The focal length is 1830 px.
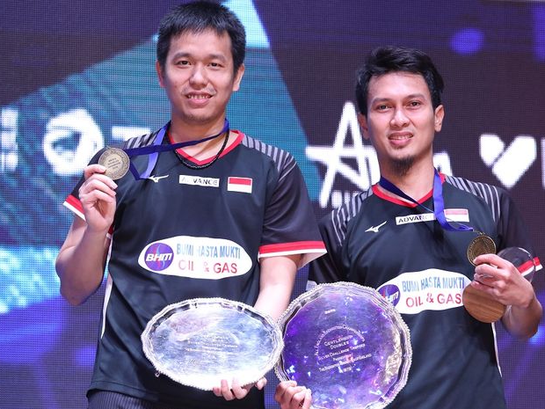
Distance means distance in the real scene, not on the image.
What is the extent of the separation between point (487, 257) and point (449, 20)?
10.6ft

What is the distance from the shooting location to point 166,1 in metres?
7.29

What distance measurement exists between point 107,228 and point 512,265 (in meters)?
1.02

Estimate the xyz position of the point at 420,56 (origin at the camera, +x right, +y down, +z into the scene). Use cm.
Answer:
(44, -44, 540)

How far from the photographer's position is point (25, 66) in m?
6.98

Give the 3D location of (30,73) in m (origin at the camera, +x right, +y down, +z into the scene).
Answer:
(-0.93, -0.50, 6.98)

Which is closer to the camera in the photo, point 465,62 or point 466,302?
point 466,302

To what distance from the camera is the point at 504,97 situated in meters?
7.53

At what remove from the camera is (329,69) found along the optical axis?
7362 mm

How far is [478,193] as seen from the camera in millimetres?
5246

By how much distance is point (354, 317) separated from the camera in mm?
4624

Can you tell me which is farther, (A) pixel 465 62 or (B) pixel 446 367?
(A) pixel 465 62

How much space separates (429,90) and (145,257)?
122 centimetres

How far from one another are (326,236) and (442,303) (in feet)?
1.69

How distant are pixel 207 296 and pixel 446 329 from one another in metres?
0.74

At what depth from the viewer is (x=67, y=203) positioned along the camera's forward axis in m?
4.77

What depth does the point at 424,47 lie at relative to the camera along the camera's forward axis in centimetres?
750

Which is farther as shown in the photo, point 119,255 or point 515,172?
point 515,172

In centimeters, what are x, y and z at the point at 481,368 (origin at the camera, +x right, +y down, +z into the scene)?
(55, 43, 480)

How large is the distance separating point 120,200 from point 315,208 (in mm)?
2538

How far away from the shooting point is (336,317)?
4.62m
